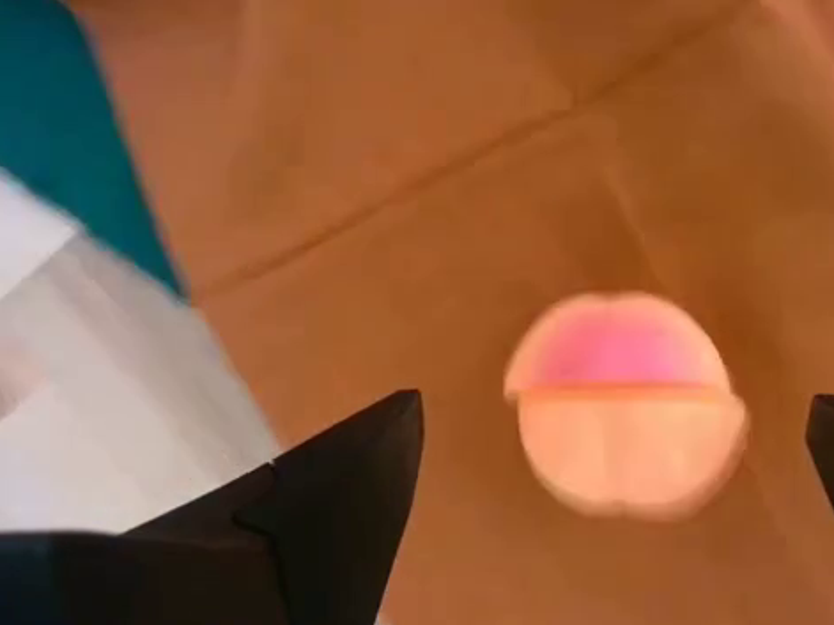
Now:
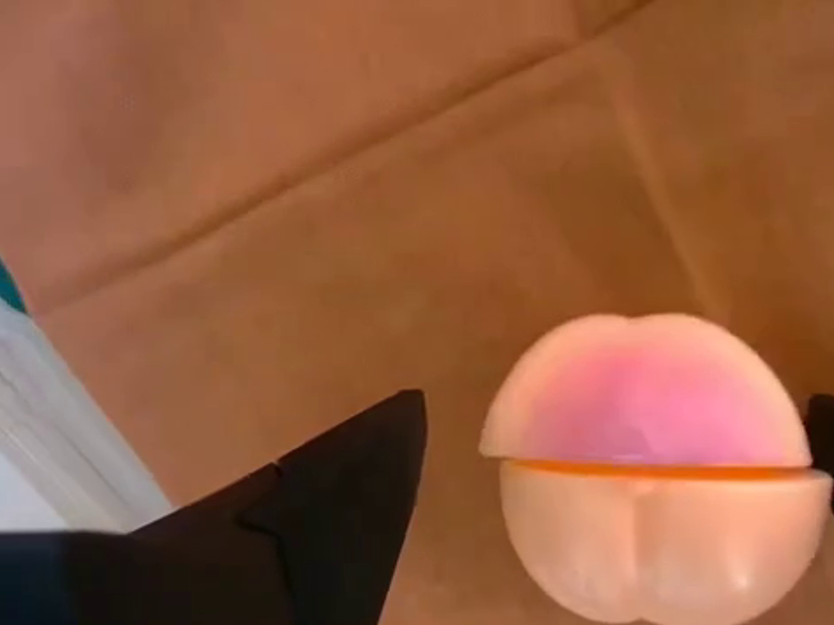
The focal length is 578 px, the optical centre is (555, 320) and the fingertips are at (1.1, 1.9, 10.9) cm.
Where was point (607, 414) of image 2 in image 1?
[589, 354]
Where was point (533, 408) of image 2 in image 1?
[540, 358]
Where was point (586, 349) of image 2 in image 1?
[577, 316]
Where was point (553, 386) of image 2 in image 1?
[553, 339]
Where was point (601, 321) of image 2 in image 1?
[587, 297]
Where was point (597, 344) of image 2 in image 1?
[585, 312]
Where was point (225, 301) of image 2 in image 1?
[328, 295]
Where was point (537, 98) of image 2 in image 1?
[546, 149]
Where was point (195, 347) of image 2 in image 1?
[306, 329]
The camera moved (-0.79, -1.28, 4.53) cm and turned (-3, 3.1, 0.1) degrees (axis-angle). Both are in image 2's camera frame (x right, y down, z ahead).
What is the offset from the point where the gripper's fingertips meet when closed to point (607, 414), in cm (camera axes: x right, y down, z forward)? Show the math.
Match in image 1: (589, 354)
Lens distortion: small
Without the rotation = (589, 354) rotated by (3, -3.1, -0.1) degrees = (558, 324)
Shift in y = 324 − 414 = -90 px
Pixels from centre = 324 − 320 = 4 px
Depth = (focal length × move down − pixels from centre × move ahead) / shift = (578 × (-1.28) − 4 × 4.53) / (-90) = (-739.84 − 18.12) / (-90) = -757.96 / (-90) = 8.4 cm
Right of the camera = (x − centre x) × depth / focal length = (607 − 555) × 8.4 / 578 = 0.8 cm
Down from the camera = (y − centre y) × depth / focal length = (414 − 320) × 8.4 / 578 = 1.4 cm
From the fingertips = (right, down, depth) − fingertips = (0.8, 1.4, 8.4) − (1.1, 1.9, 10.9) = (-0.3, -0.5, -2.5) cm
If I closed now, would that point be between the fingertips? maybe
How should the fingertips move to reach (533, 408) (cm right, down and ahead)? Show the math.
Match in image 1: (540, 358)
Lens distortion: small
Without the rotation = (540, 358) rotated by (3, -3.1, -0.1) degrees = (509, 328)
Shift in y = 328 − 408 = -80 px
Pixels from centre = 328 − 320 = 8 px
Depth = (focal length × move down − pixels from centre × move ahead) / shift = (578 × (-1.28) − 8 × 4.53) / (-80) = (-739.84 − 36.24) / (-80) = -776.08 / (-80) = 9.7 cm
Right of the camera = (x − centre x) × depth / focal length = (533 − 555) × 9.7 / 578 = -0.4 cm
Down from the camera = (y − centre y) × depth / focal length = (408 − 320) × 9.7 / 578 = 1.5 cm
From the fingertips = (right, down, depth) − fingertips = (-0.4, 1.5, 9.7) − (1.1, 1.9, 10.9) = (-1.5, -0.4, -1.2) cm
If I closed now, would that point be between the fingertips? yes
